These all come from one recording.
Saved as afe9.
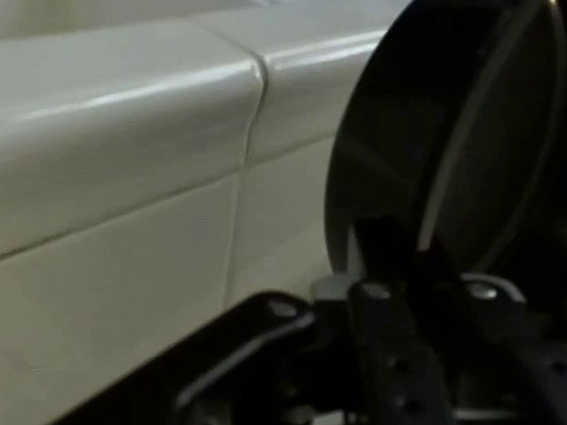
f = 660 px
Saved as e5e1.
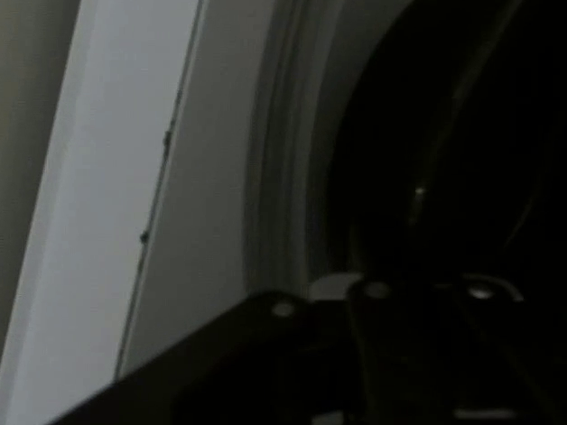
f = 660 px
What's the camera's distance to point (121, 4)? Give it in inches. 6.1 inches
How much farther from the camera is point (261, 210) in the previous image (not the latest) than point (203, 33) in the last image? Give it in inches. 7.2 inches
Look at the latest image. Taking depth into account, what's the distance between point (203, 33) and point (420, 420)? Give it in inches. 3.8 inches
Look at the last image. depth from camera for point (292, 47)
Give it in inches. 6.7 inches
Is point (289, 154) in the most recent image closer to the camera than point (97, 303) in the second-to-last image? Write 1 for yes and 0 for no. 1
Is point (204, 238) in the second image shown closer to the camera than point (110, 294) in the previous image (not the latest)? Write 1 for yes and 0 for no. 1
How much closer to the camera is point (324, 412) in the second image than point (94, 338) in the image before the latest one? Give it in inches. 5.8 inches
